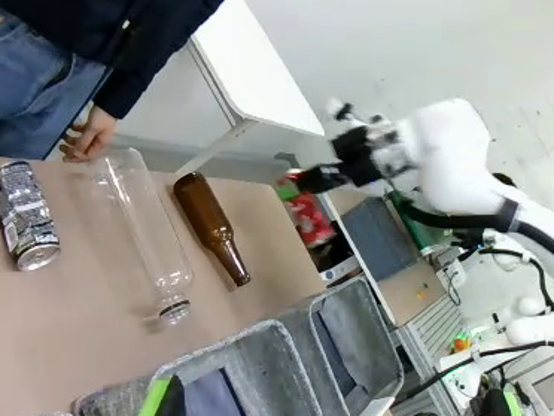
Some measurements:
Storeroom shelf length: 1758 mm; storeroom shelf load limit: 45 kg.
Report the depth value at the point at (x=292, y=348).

26.7 inches

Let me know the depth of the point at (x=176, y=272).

29.7 inches

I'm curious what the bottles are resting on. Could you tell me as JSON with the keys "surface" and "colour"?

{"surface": "table", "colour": "light brown"}

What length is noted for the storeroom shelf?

The storeroom shelf is noted as 1758 mm long.

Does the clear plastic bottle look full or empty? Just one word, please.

Empty

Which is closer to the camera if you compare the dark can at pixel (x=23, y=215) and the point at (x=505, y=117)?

the dark can at pixel (x=23, y=215)

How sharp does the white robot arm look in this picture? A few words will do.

Blurred, especially near its gripper

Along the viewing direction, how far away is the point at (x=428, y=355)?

76.9 inches

